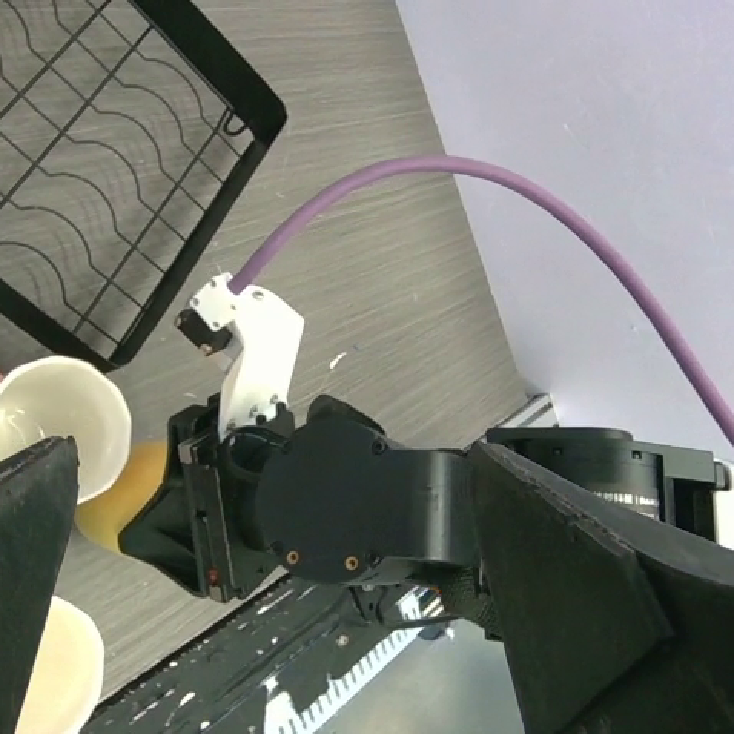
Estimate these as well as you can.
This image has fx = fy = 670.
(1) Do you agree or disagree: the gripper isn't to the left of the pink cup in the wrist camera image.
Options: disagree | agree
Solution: agree
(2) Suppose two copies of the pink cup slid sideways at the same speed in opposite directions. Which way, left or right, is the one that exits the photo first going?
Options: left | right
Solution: left
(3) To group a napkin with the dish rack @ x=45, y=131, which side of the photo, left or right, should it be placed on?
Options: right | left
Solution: left
